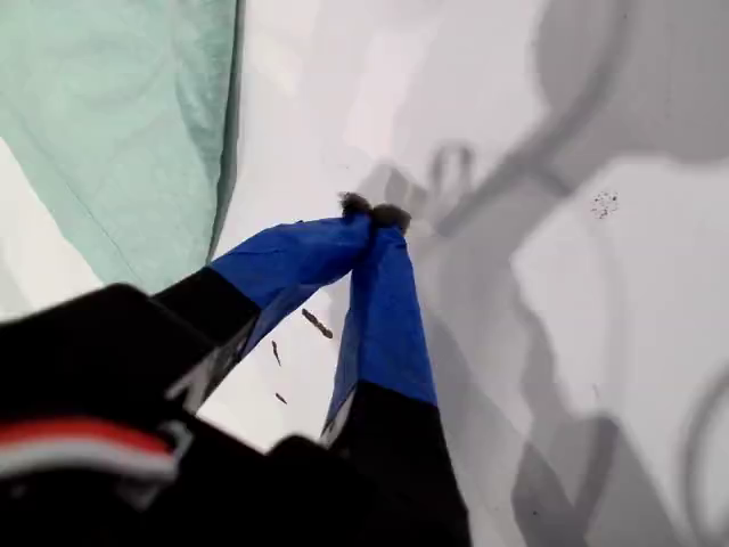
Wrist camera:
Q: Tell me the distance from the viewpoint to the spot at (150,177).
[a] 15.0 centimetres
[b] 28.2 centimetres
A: b
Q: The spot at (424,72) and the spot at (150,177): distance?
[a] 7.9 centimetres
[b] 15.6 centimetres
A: b
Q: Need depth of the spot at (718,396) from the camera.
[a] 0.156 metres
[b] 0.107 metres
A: a
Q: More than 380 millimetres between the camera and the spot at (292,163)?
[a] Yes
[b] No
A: b
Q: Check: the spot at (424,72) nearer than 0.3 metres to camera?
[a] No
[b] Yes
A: b
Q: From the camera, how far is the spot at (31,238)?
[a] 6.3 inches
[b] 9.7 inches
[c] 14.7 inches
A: c
